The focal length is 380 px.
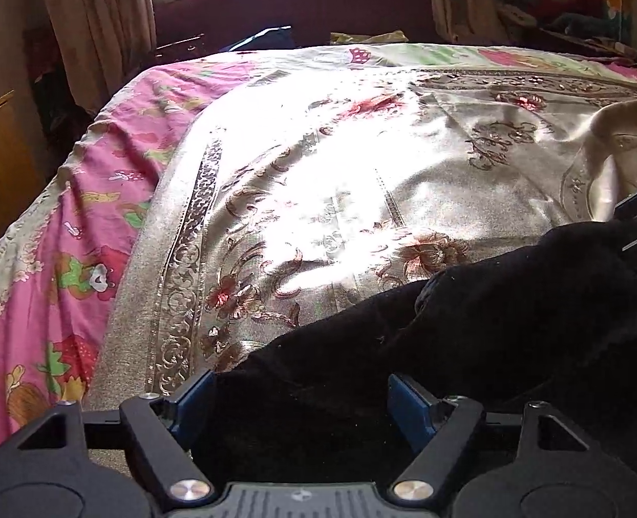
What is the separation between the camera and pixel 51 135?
1.584 m

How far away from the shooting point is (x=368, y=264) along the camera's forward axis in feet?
0.784

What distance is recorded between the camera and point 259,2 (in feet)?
5.089

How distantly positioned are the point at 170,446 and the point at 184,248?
0.227m

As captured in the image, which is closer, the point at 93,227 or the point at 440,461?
the point at 440,461

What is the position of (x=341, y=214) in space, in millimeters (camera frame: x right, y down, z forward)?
(18, -34, 288)

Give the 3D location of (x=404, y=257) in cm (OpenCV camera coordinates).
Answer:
(5.6, -0.1, 24.2)

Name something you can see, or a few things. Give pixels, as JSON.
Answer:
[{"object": "black pants", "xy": [529, 323]}]

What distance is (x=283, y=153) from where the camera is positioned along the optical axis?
15.13 inches

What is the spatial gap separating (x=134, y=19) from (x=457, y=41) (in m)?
1.574

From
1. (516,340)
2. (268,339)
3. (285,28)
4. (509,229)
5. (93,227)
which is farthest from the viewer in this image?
(285,28)

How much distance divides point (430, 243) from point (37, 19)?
88.67 inches

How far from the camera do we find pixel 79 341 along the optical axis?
218mm

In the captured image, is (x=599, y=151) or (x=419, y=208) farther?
(x=599, y=151)

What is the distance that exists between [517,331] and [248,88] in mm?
581

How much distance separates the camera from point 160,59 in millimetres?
1399

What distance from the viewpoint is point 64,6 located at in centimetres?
123.9

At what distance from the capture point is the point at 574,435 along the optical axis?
0.064 m
